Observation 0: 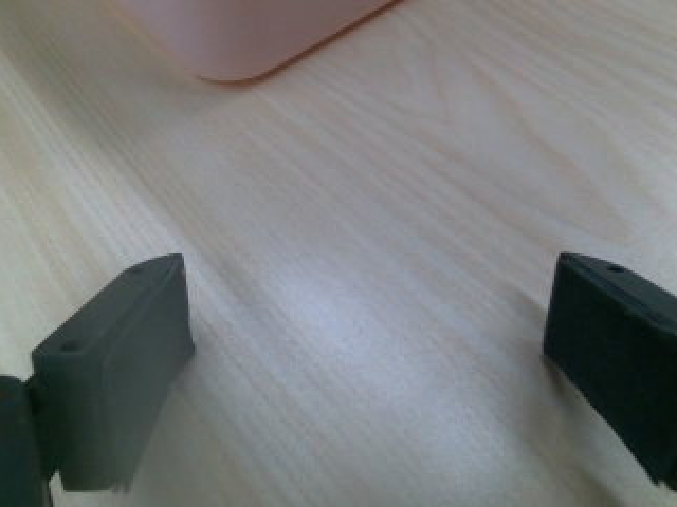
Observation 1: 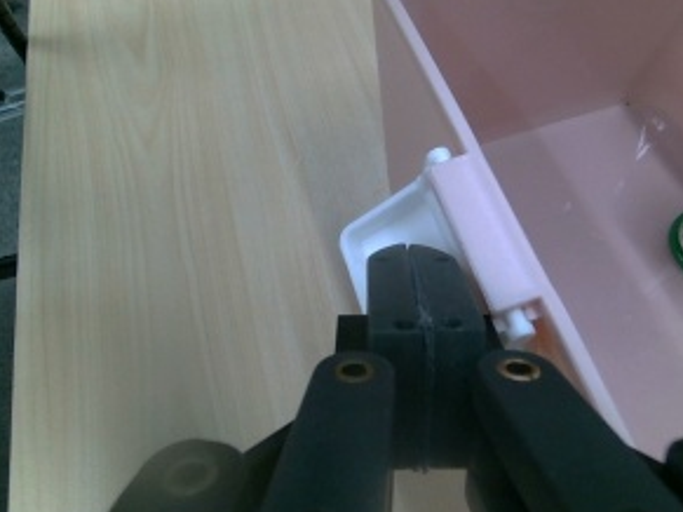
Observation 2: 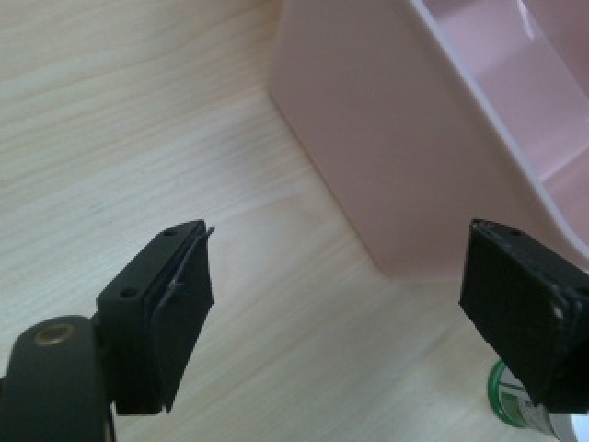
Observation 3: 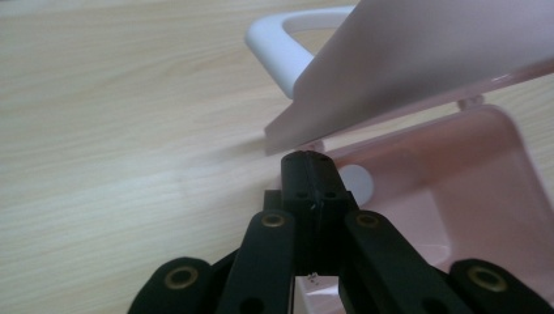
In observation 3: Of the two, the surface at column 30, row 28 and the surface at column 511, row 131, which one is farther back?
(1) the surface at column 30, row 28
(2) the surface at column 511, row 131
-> 1
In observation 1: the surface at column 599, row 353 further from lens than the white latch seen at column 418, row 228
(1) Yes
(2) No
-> 1
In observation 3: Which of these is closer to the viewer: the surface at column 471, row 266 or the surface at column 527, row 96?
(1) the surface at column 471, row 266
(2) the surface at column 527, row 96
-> 1
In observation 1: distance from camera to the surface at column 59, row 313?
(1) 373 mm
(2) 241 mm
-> 2
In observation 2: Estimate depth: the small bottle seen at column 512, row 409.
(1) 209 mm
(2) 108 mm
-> 1
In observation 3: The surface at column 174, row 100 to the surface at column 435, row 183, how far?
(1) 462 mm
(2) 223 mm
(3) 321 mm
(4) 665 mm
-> 3
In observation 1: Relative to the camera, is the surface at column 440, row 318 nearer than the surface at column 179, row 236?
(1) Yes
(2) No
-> 1
